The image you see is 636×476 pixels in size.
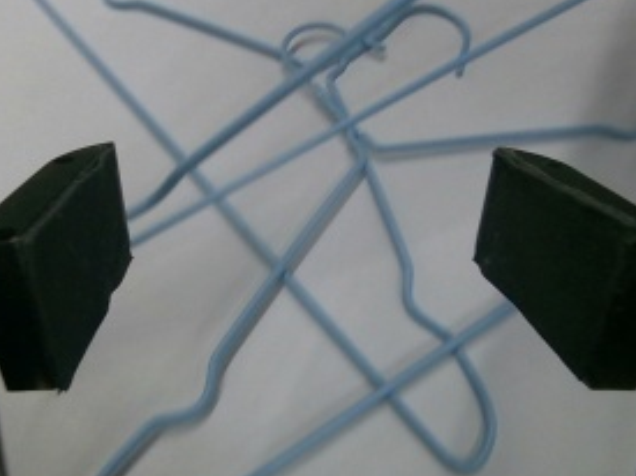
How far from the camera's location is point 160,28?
0.305 m

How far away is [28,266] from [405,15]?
1.009 ft

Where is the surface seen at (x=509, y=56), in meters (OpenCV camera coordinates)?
(0.115, -0.110, 0.311)

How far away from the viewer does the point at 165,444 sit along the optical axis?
0.664ft

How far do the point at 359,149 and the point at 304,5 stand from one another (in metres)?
0.119

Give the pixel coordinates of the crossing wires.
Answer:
(341, 179)

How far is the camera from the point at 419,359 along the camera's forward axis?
22.7cm

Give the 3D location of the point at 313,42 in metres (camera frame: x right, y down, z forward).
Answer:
(-0.003, -0.121, 0.307)

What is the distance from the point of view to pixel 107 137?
10.49 inches

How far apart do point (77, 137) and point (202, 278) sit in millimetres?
113

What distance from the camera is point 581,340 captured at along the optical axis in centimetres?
8.5

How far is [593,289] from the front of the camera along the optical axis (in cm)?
8.2

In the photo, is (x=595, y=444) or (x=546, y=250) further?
(x=595, y=444)

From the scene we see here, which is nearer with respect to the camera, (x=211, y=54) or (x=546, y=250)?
(x=546, y=250)

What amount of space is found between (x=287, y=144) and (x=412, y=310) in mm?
110

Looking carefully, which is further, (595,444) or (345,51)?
(345,51)

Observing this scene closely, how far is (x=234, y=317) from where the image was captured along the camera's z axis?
22.8cm

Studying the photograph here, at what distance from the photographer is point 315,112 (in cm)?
28.3
